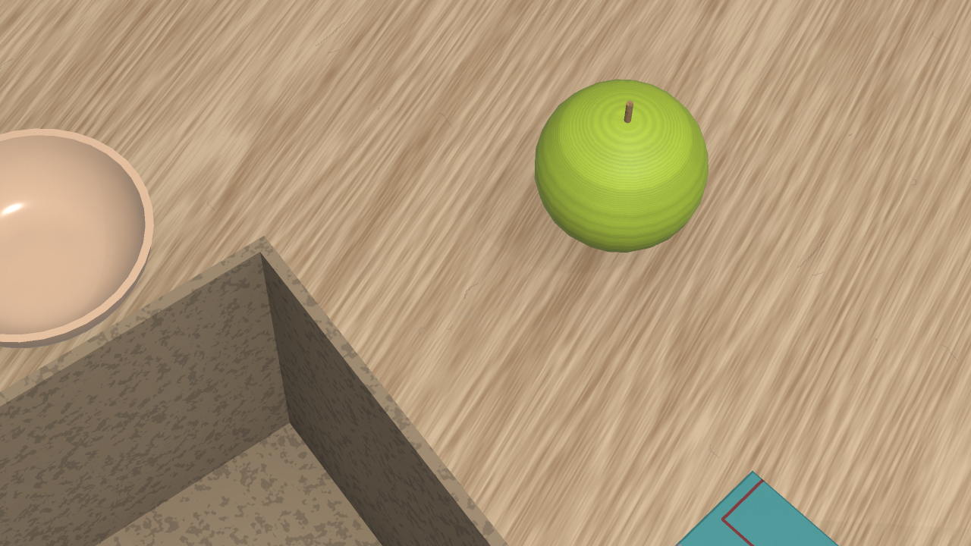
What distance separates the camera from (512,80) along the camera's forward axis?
736mm

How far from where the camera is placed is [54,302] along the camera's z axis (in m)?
0.68

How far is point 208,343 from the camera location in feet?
1.89

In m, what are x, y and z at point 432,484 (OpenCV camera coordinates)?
(-0.015, 0.060, 0.527)

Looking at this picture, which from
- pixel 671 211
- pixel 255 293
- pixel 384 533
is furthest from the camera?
pixel 671 211

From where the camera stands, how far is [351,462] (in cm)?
60.3

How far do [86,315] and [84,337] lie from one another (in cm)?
3.0

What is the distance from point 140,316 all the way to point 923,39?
36.2cm

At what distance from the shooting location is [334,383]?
563 mm

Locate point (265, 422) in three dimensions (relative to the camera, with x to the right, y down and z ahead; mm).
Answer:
(-76, 52, 643)

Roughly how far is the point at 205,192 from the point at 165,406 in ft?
0.46

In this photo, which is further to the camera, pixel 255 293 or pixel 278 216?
pixel 278 216

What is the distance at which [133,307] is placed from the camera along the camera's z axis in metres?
0.68

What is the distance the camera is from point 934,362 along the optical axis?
2.215ft

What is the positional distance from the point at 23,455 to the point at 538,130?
10.09 inches

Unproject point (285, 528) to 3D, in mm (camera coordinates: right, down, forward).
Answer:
(-68, 87, 635)

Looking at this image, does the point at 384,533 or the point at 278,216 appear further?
the point at 278,216

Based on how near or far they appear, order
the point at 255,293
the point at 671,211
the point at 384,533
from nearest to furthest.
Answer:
the point at 255,293 < the point at 384,533 < the point at 671,211

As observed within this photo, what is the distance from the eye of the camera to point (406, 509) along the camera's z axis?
22.52 inches

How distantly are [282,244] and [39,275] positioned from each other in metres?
0.09

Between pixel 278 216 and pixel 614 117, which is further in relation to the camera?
pixel 278 216

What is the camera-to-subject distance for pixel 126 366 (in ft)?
1.82

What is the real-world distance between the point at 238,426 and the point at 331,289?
0.251 feet
